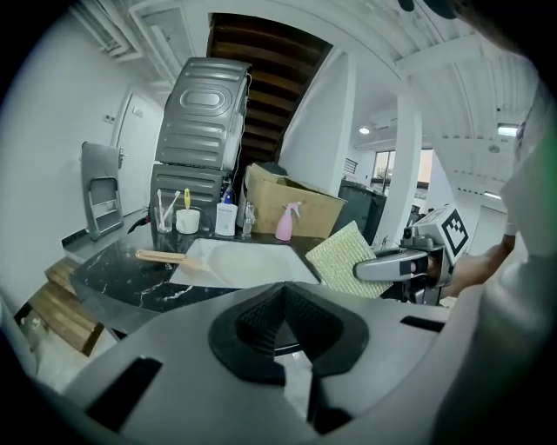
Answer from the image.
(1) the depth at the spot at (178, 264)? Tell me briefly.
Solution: Around 321 millimeters.
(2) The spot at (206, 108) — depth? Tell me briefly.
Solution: Looks like 631 millimeters.
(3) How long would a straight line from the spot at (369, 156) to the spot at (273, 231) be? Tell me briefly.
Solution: Straight line: 5621 millimeters.
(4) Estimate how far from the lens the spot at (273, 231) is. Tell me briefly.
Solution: Estimated at 732 millimeters.
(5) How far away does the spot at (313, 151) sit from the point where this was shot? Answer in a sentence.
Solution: That's 1282 millimeters.
